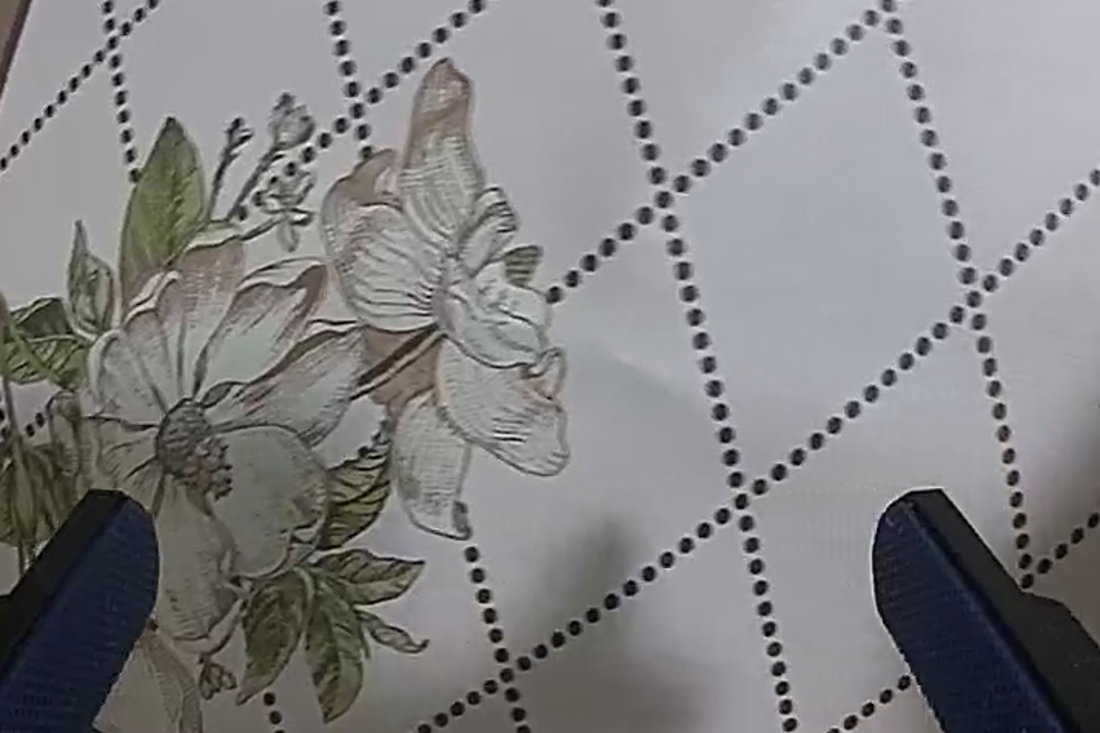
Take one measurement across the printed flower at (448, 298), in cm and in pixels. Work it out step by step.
Physical span: about 3.7 cm
Edge pixels: (366, 323), (530, 275)
Span in pixels = sqrt((530 - 366)^2 + (323 - 275)^2) = 171 px
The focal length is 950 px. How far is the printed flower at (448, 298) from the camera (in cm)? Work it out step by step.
Distance from the camera = focal length * physical span / span in pixels = 950 * 3.7 / 171 = 20.6 cm
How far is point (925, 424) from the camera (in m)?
0.18
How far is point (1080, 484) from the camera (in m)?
0.17
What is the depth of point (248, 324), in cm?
21.0
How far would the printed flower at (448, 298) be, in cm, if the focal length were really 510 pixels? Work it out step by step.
Distance from the camera = focal length * physical span / span in pixels = 510 * 3.7 / 171 = 11.0 cm
